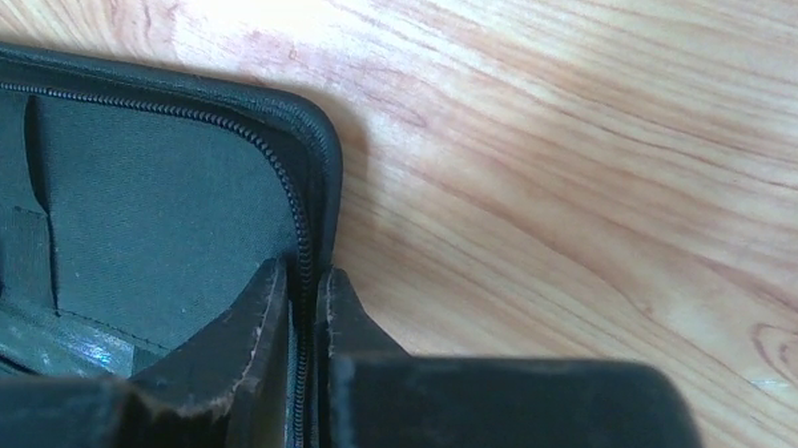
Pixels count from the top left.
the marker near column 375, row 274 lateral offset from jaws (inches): marker not visible
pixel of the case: column 172, row 212
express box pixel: not in view
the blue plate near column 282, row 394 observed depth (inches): can't see any blue plate
